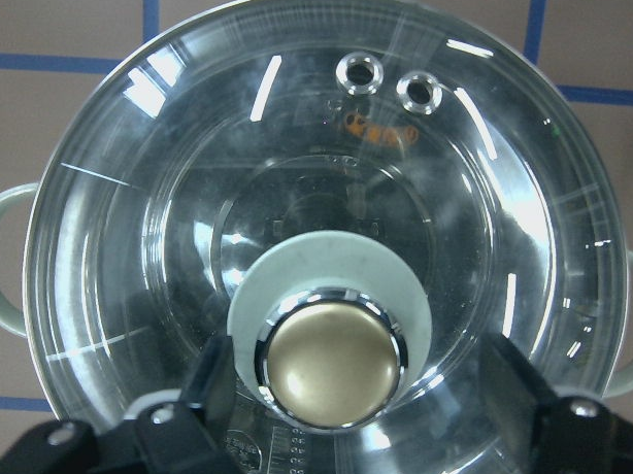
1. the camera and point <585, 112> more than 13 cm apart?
Yes
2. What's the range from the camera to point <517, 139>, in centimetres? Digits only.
18.4
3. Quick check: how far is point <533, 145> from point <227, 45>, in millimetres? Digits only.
121
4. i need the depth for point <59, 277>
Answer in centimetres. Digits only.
19.1
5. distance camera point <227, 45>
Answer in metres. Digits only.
0.180
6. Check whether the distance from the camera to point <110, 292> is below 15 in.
Yes
